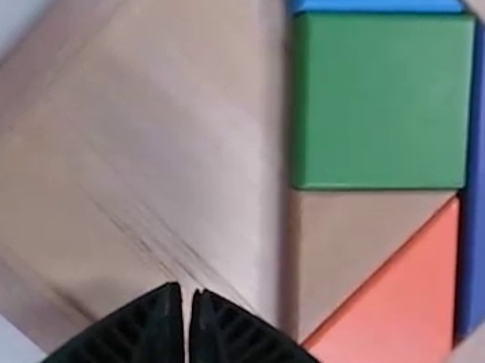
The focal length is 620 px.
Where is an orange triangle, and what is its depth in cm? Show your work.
Position in the image: (387, 337)
Opposite edges: (379, 270), (451, 345)
Span in the image = √((451 − 379)² + (345 − 270)²) = 104 px
Actual span ≈ 2.3 cm
Depth = focal length × actual span ÷ span in the image = 620 × 2.3 ÷ 104 = 13.7 cm
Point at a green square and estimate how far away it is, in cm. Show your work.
Position in the image: (381, 78)
Opposite edges: (381, 188), (385, 14)
Span in the image = √((385 − 381)² + (188 − 14)²) = 174 px
Actual span ≈ 3.5 cm
Depth = focal length × actual span ÷ span in the image = 620 × 3.5 ÷ 174 = 12.5 cm
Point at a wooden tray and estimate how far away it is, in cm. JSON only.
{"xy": [110, 167], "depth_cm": 13.0}
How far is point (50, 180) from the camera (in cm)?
13.0
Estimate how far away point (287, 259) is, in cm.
13.3
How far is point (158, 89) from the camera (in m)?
0.13
